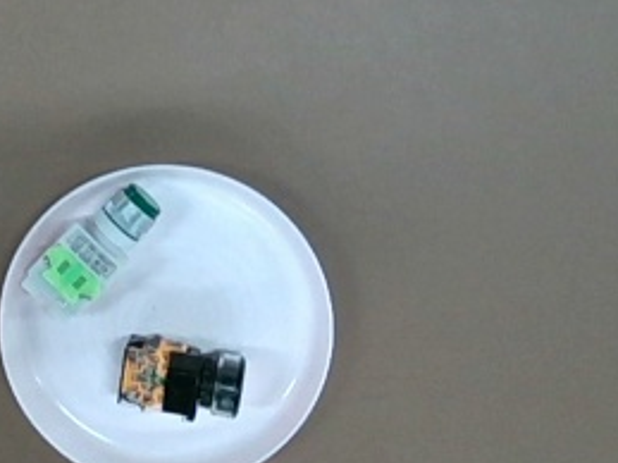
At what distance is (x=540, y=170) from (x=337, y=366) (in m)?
0.156

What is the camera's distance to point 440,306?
535 mm

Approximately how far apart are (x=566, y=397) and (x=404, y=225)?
5.38 inches

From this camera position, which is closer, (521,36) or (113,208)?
(113,208)

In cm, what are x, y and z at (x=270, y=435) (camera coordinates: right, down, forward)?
(-2.3, 11.5, 52.4)

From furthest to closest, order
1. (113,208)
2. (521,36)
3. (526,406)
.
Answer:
(526,406) > (521,36) > (113,208)

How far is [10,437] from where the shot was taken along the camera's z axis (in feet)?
1.715

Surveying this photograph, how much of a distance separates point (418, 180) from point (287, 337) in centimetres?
11.4

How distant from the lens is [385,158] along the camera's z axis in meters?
0.518

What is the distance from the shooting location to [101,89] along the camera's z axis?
496 millimetres

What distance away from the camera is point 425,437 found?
1.793 feet

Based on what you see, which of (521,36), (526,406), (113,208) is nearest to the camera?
(113,208)

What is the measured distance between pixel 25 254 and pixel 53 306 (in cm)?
3.5

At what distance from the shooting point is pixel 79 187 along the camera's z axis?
48.4 centimetres

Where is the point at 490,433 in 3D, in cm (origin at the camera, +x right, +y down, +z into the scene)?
(10.1, 11.5, 55.0)

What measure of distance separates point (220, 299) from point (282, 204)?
6.4 cm

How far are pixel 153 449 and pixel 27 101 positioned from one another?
210mm

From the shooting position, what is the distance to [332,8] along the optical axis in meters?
0.502

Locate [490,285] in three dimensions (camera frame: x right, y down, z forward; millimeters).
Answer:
(99, 30, 535)

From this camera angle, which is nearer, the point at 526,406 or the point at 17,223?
the point at 17,223

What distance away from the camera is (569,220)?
0.534m

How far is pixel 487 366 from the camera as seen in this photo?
543mm
